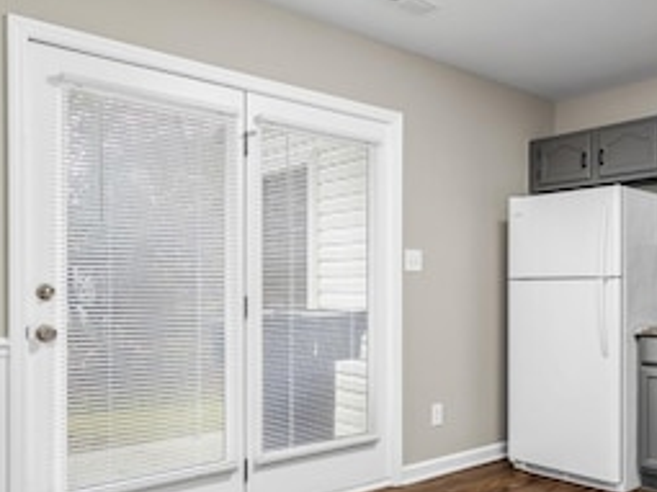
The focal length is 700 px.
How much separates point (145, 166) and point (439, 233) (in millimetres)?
1701

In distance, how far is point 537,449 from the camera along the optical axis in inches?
152

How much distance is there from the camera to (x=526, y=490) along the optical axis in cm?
357

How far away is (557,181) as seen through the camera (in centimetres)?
439

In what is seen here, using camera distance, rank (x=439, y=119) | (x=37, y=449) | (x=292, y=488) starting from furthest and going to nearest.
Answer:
(x=439, y=119) > (x=292, y=488) > (x=37, y=449)

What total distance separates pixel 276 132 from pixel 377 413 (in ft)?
5.06

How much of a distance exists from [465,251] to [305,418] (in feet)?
4.66

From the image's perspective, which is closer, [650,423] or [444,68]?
[650,423]

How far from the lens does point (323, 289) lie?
3612 millimetres

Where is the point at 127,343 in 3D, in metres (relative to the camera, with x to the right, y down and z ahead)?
(-0.78, 0.41, 2.98)

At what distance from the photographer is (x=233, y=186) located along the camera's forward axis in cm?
330

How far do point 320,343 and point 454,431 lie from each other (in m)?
1.08

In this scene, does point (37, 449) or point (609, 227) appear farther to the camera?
point (609, 227)

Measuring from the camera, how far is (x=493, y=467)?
4.07 m

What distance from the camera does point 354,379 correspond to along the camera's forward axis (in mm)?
3691

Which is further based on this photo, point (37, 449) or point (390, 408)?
point (390, 408)

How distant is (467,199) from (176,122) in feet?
5.96

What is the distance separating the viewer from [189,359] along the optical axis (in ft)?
10.3

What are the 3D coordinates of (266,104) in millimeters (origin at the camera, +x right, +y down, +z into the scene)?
(-254, -647, 3434)

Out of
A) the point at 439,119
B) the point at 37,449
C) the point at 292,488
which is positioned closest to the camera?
the point at 37,449

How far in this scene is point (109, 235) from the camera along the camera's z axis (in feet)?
9.74

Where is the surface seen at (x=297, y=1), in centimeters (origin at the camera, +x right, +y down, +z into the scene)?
(-11, -112, 343)

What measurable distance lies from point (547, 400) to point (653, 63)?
2.05 meters
